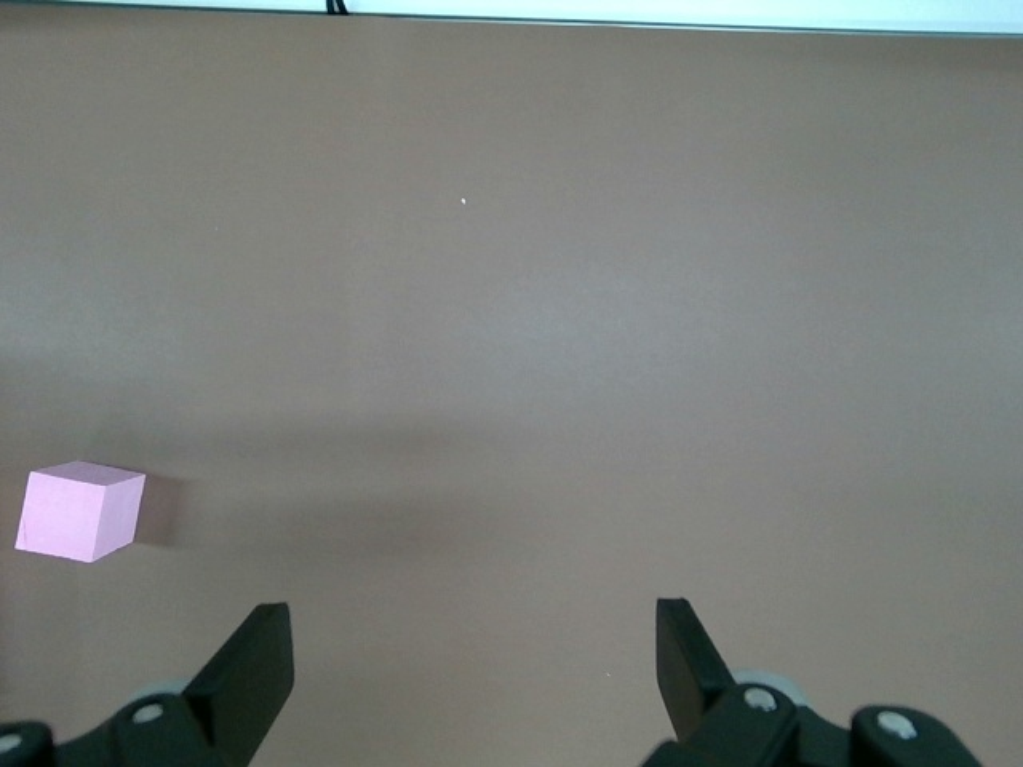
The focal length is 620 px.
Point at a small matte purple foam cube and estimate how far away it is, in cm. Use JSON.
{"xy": [80, 512], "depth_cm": 48.7}
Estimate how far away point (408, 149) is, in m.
0.550
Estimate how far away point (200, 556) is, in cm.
55.0
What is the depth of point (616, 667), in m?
0.569
